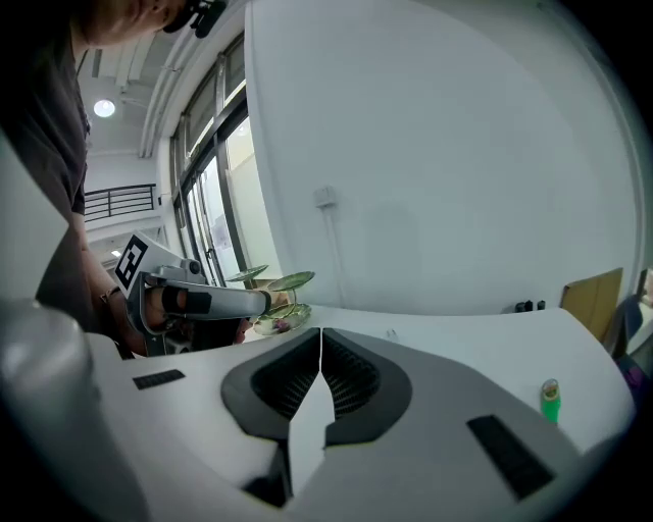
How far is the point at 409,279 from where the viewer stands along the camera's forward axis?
0.578m

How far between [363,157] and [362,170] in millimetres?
55

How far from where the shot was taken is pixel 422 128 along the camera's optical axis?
407 mm

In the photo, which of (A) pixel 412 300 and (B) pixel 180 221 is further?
(B) pixel 180 221

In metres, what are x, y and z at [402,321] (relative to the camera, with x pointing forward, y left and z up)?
(0.472, -0.275, -0.225)

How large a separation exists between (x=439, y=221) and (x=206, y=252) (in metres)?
2.759

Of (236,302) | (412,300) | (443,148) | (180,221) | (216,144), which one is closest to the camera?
(236,302)

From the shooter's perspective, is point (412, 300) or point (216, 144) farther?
point (216, 144)

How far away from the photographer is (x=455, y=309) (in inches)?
19.66

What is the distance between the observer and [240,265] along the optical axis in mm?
1639

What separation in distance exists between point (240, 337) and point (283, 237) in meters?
0.713

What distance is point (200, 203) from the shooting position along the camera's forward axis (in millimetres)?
1920

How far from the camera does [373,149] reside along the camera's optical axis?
0.516 m

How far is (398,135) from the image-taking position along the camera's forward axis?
17.98 inches

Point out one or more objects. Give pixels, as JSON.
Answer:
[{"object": "white wall", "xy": [460, 153]}]

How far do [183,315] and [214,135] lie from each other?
2278mm

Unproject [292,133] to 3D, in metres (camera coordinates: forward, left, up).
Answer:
(0.656, 0.153, 0.629)

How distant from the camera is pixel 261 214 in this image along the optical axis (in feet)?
4.458
